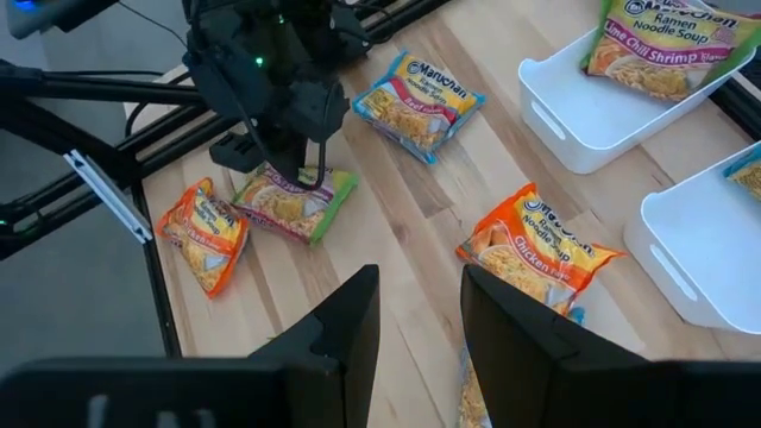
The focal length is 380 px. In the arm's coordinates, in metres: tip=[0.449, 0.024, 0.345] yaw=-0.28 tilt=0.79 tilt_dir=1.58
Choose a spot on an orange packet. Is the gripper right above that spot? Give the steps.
Orange packet: at (541, 249)
Going straight down, the gripper lands at: (484, 350)
Gap right in the picture ≈ 0.069 m
Gap up in the picture ≈ 0.097 m
Picture right, in the arm's axes = (cos(yaw), sin(yaw)) = (cos(-0.28), sin(-0.28)) = (0.961, -0.276)
Picture up, in the arm's axes = (-sin(yaw), cos(yaw)) = (0.276, 0.961)
Move = gap right × picture right + gap up × picture up = 0.069 × (0.961, -0.276) + 0.097 × (0.276, 0.961) = (0.093, 0.074) m
New position = tip + move = (0.449, 0.024) + (0.093, 0.074) = (0.542, 0.098) m
Distance to move = √(0.093² + 0.074²) = 0.119 m
Lined up (within 0.02 m)? 0.119 ≥ 0.02, so no
